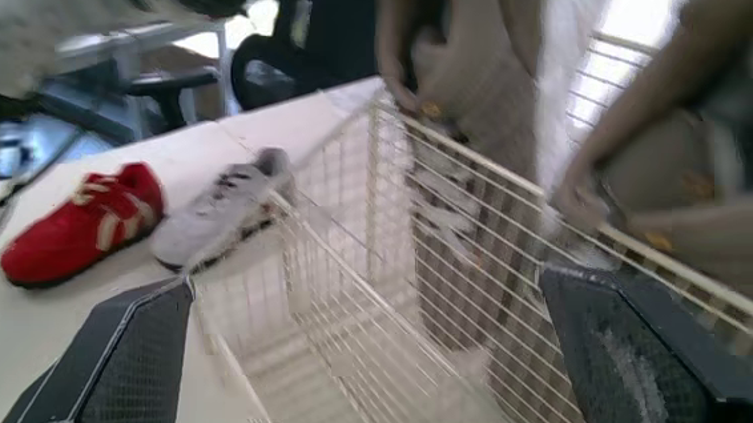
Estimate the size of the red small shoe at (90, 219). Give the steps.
Physical size ≈ 15.9 cm
Edges: (3, 269), (157, 182)
Size in pixels = sqrt((157 - 3)^2 + (269 - 182)^2) = 177 px
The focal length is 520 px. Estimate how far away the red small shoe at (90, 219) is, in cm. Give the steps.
Depth = focal length * physical size / size in pixels = 520 * 15.9 / 177 = 46.7 cm
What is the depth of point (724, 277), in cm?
17.2
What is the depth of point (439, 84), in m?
0.25
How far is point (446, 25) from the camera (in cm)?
25.2
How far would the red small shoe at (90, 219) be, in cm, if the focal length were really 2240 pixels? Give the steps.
Depth = focal length * physical size / size in pixels = 2240 * 15.9 / 177 = 201.2 cm
